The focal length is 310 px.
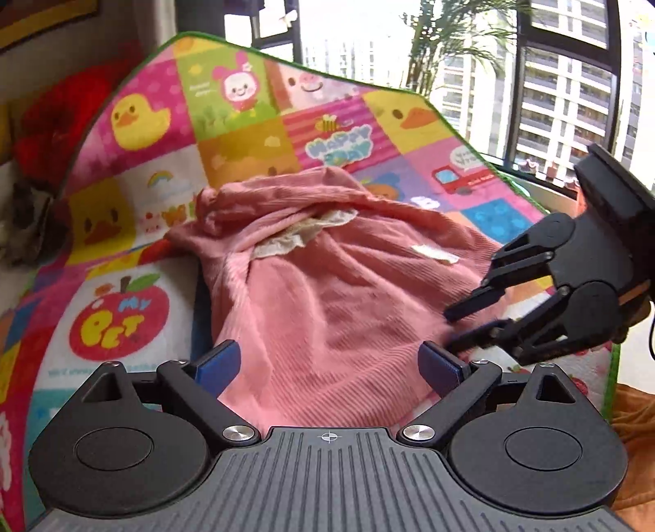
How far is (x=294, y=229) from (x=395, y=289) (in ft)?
0.479

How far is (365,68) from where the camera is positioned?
2.159 metres

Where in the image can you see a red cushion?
(53, 115)

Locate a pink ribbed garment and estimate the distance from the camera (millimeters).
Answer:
(335, 294), 295 millimeters

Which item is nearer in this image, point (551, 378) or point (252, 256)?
point (551, 378)

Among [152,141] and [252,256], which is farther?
[152,141]

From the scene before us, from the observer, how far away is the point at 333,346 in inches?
9.91

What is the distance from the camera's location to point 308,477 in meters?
0.048

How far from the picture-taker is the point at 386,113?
0.621m

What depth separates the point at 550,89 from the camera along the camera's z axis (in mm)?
1329

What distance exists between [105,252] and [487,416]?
696 millimetres

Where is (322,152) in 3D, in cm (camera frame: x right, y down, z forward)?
(-1.5, -25.2, 61.5)

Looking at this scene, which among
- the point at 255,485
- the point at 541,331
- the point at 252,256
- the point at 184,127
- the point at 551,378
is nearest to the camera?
the point at 255,485

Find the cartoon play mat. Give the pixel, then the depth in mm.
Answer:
(123, 319), 276 mm

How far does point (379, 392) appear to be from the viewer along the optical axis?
0.211 meters

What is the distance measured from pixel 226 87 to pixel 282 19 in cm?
251.3

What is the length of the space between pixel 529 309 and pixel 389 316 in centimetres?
16.6

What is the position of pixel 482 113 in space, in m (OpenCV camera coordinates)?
(1.077, -1.117, 1.771)

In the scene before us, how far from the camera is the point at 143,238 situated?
0.553m

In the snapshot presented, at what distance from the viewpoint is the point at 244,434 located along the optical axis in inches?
2.40
